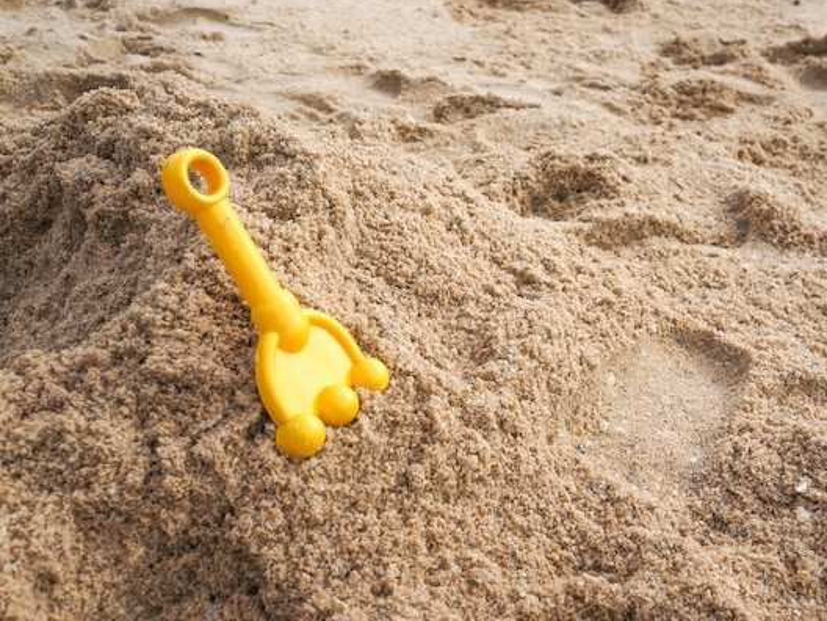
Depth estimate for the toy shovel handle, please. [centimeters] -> 61.2
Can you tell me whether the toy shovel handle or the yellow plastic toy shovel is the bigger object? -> yellow plastic toy shovel
